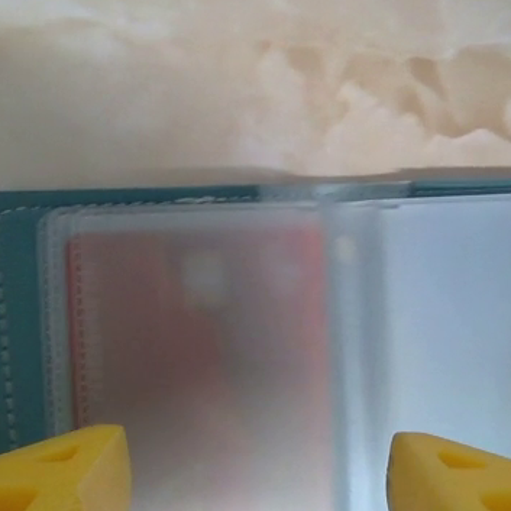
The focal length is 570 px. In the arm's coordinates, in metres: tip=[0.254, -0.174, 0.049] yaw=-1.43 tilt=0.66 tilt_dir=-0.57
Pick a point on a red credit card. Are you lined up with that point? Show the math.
Red credit card: pixel (194, 333)
Where the gripper would land if lowered straight down: (204, 420)
Offset right in the image ≈ -0.001 m
Offset up in the image ≈ 0.018 m
Image right, in the arm's axes = (cos(yaw), sin(yaw)) = (cos(-1.43), sin(-1.43)) = (0.140, -0.990)
Image up, in the arm's axes = (-sin(yaw), cos(yaw)) = (0.990, 0.140)
Move = offset right * image right + offset up * image up = -0.001 * (0.140, -0.990) + 0.018 * (0.990, 0.140) = (0.018, 0.004) m
Goal = tip + move = (0.254, -0.174) + (0.018, 0.004) = (0.272, -0.170) m
Distance to move = sqrt(0.018^2 + 0.004^2) = 0.018 m
Lined up (within 0.02 m)? 0.018 < 0.02, so yes
